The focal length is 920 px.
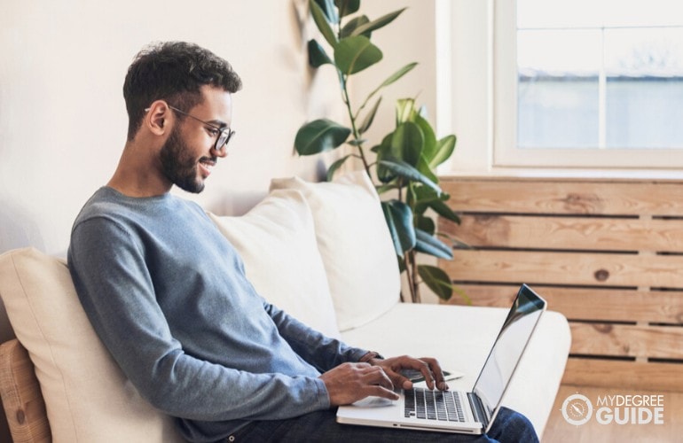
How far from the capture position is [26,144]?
1.51 m

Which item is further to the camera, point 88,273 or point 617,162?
point 617,162

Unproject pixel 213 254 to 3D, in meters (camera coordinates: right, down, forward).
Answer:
(-0.22, 0.06, 1.60)

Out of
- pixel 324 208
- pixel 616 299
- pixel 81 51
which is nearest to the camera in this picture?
pixel 81 51

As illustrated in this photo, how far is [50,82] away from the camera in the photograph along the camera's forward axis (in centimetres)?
158

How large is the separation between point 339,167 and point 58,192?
1.62m

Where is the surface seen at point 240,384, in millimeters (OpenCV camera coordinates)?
(-161, 260, 1466)

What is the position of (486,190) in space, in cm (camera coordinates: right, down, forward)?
(51, -11, 321)

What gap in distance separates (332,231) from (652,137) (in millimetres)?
1595

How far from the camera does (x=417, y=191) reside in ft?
10.2

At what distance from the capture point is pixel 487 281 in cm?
328

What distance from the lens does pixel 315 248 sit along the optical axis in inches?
89.9

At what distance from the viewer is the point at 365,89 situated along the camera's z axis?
3.35m

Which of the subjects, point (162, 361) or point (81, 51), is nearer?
point (162, 361)

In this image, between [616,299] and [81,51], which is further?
[616,299]

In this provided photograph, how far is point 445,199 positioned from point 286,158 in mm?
600

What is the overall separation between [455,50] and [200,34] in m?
1.53

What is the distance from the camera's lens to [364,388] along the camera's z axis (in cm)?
154

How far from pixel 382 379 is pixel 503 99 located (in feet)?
7.14

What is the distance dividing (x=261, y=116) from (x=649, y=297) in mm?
1501

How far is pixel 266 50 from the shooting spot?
258cm

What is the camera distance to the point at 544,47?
3508 millimetres

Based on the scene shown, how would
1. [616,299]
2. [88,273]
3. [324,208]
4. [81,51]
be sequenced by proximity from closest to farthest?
[88,273], [81,51], [324,208], [616,299]
